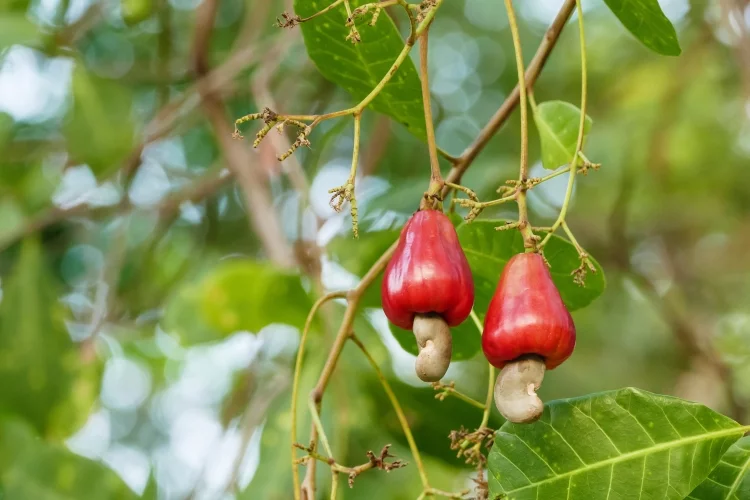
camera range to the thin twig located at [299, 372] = 662 mm
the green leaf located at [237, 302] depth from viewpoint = 1021 mm
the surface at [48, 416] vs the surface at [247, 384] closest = the surface at [48, 416]
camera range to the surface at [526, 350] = 564 mm
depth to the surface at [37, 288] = 1254 mm
